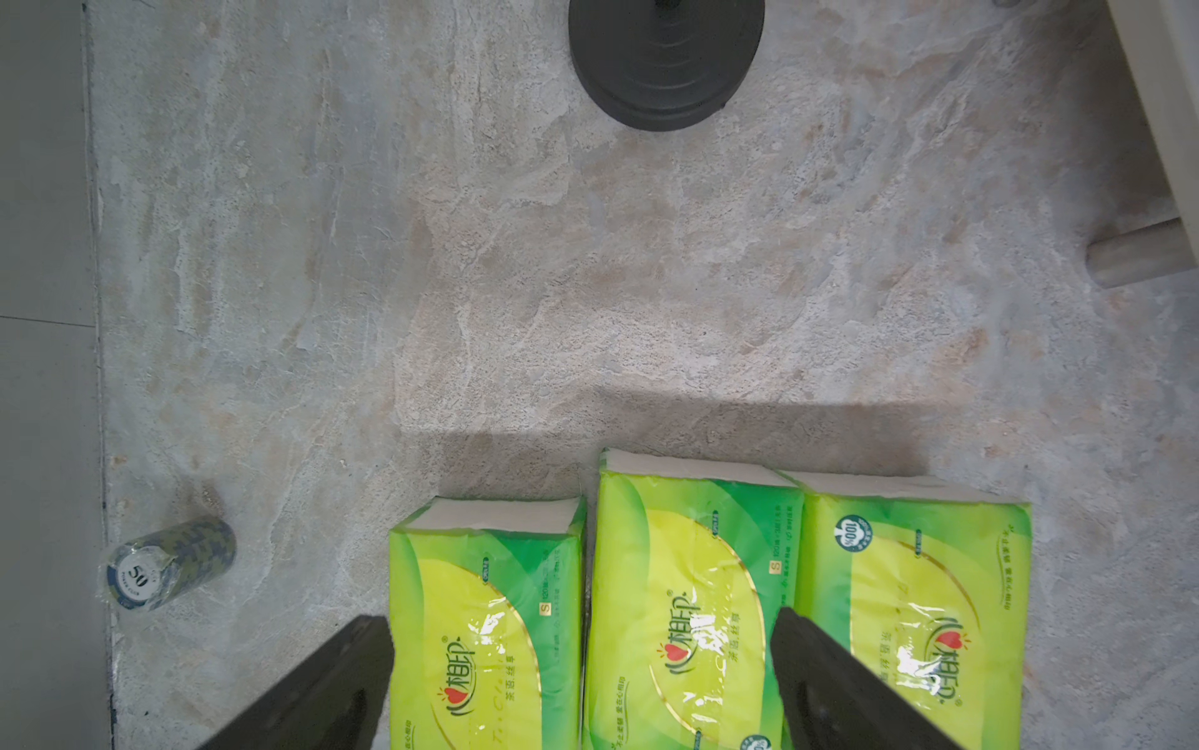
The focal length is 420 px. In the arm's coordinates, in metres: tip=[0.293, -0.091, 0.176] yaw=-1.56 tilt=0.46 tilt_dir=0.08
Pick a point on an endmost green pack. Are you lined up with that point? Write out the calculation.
Endmost green pack: at (484, 558)
Going straight down, the gripper lands at: (593, 478)
Offset right in the picture: about -0.051 m
Offset up in the picture: about -0.022 m
Picture right, in the arm's axes = (cos(yaw), sin(yaw)) = (cos(-1.56), sin(-1.56)) = (0.011, -1.000)
Picture up, in the arm's axes = (-sin(yaw), cos(yaw)) = (1.000, 0.011)
Move = offset right * picture right + offset up * picture up = -0.051 * (0.011, -1.000) + (-0.022) * (1.000, 0.011) = (-0.023, 0.051) m
Target = tip + move = (0.293, -0.091) + (-0.023, 0.051) = (0.270, -0.040) m
Distance to move = sqrt((-0.023)^2 + 0.051^2) = 0.056 m
Lined up (within 0.02 m)? 0.056 >= 0.02, so no
